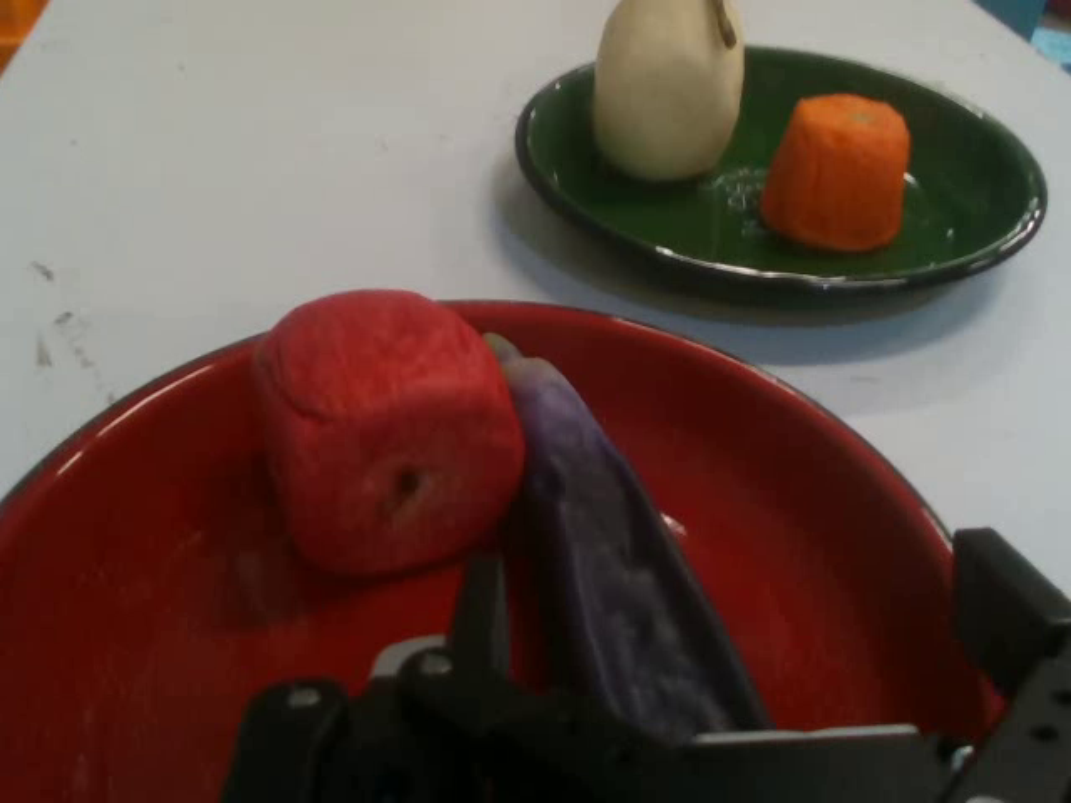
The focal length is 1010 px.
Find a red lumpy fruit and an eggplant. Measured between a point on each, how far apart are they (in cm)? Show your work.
Red lumpy fruit: at (389, 427), depth ≈ 25.1 cm
Eggplant: at (613, 567), depth ≈ 24.7 cm
Difference in the image plane ≈ 6.5 cm
Depth difference = 25.1 - 24.7 = 0.4 cm
Distance = √(difference in the image plane² + depth difference²) = √(6.5² + 0.4²) = 6.5 cm
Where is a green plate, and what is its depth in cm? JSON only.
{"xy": [979, 183], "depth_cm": 44.6}
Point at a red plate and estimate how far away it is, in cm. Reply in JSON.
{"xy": [805, 502], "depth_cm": 29.1}
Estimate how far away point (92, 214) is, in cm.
42.7
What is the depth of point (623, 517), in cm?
25.8
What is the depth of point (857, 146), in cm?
40.3
